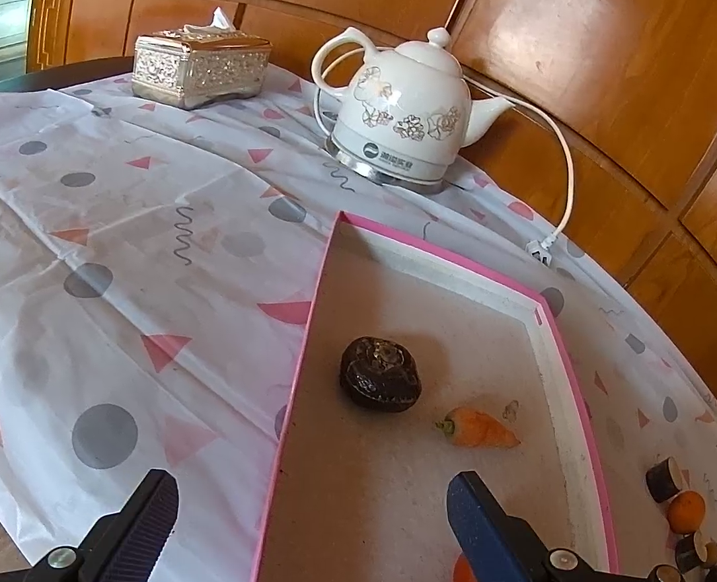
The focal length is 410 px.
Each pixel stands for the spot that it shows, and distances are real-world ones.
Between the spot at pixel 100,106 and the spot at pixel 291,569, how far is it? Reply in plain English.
The distance is about 53 cm.
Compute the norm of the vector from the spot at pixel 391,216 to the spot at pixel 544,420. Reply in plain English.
Estimated: 21 cm.
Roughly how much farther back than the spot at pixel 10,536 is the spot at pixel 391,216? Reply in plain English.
The spot at pixel 391,216 sits 26 cm further back.
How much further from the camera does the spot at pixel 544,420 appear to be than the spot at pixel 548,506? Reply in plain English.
My estimate is 5 cm.
